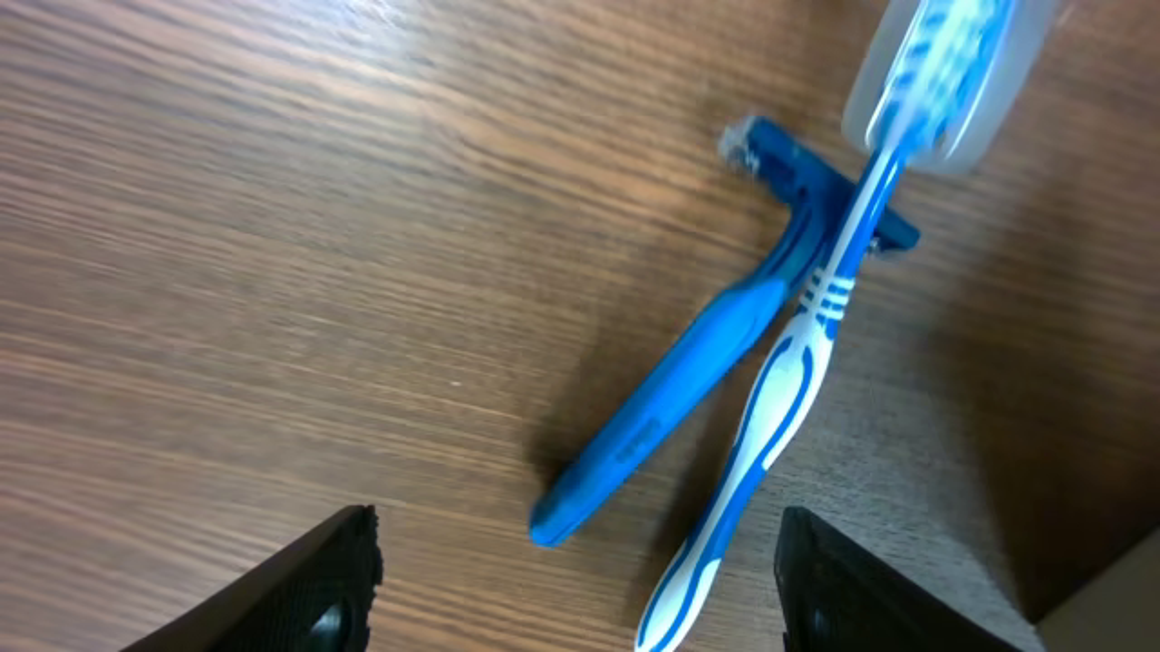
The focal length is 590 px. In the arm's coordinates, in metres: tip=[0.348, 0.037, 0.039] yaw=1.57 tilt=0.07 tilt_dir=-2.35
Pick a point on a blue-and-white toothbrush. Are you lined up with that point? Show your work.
Blue-and-white toothbrush: at (956, 33)
Where the gripper would land: (589, 382)
Error right in the picture ≈ 0.057 m
Error up in the picture ≈ 0.075 m
Picture right, in the arm's axes = (cos(yaw), sin(yaw)) = (cos(1.57), sin(1.57)) = (0.001, 1.000)
Picture up, in the arm's axes = (-sin(yaw), cos(yaw)) = (-1.000, 0.001)
Move = error right × picture right + error up × picture up = 0.057 × (0.001, 1.000) + 0.075 × (-1.000, 0.001) = (-0.075, 0.057) m
Goal = tip + move = (0.348, 0.037) + (-0.075, 0.057) = (0.273, 0.094) m
Length of the move = √((-0.075)² + 0.057²) = 0.094 m
Lined up (within 0.02 m)? 0.094 ≥ 0.02, so no
